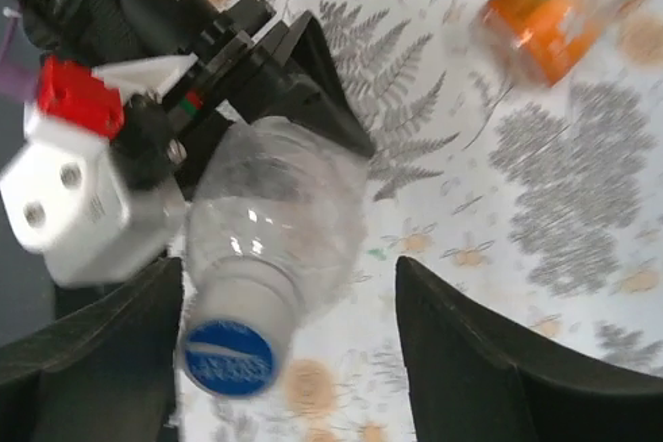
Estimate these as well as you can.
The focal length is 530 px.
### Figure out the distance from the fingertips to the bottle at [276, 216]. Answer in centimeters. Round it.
2 cm.

